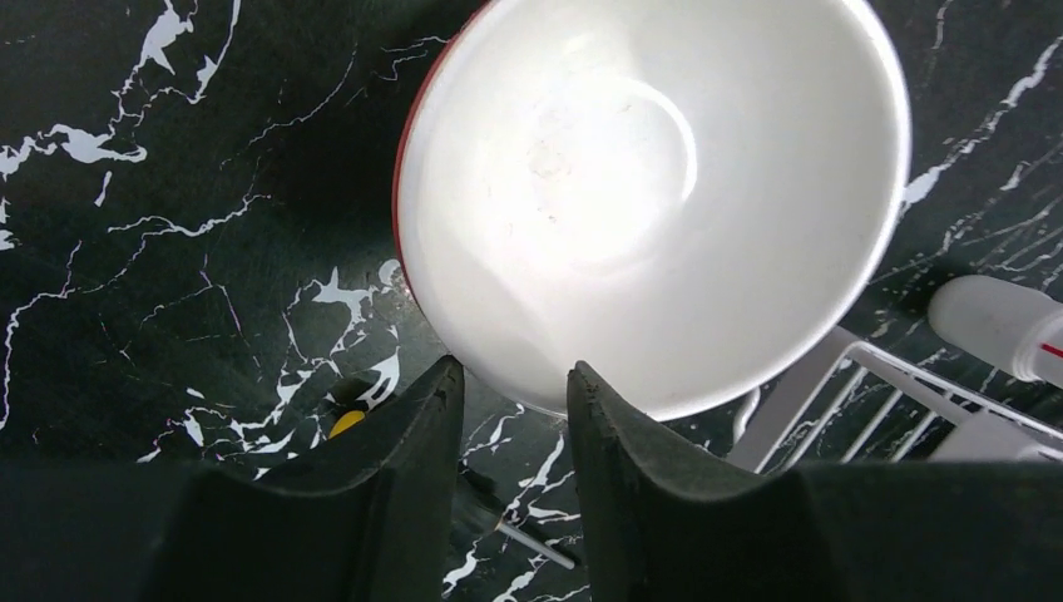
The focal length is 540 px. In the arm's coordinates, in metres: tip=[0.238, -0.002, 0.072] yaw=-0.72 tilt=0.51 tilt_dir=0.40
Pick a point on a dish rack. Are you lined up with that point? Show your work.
Dish rack: pixel (964, 423)
Going straight down, the gripper lands at: (513, 370)
Error right in the image ≈ 0.121 m
Error up in the image ≈ -0.014 m
Image right, in the arm's axes = (cos(yaw), sin(yaw)) = (cos(-0.72), sin(-0.72)) = (0.752, -0.659)
Image up, in the arm's axes = (-sin(yaw), cos(yaw)) = (0.659, 0.752)
Move = error right × image right + error up × image up = 0.121 × (0.752, -0.659) + (-0.014) × (0.659, 0.752) = (0.082, -0.090) m
New position = tip + move = (0.238, -0.002) + (0.082, -0.090) = (0.320, -0.092) m
Distance to move = √(0.082² + (-0.090)²) = 0.122 m
Lined up (within 0.02 m)? 0.122 ≥ 0.02, so no
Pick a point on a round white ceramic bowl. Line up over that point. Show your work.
Round white ceramic bowl: pixel (651, 169)
Going straight down, the gripper lands at: (513, 370)
Error right in the image ≈ 0.047 m
Error up in the image ≈ 0.049 m
Image right, in the arm's axes = (cos(yaw), sin(yaw)) = (cos(-0.72), sin(-0.72)) = (0.752, -0.659)
Image up, in the arm's axes = (-sin(yaw), cos(yaw)) = (0.659, 0.752)
Move = error right × image right + error up × image up = 0.047 × (0.752, -0.659) + 0.049 × (0.659, 0.752) = (0.068, 0.006) m
New position = tip + move = (0.238, -0.002) + (0.068, 0.006) = (0.306, 0.004) m
Distance to move = √(0.068² + 0.006²) = 0.068 m
Already lined up (within 0.02 m)? 0.068 ≥ 0.02, so no
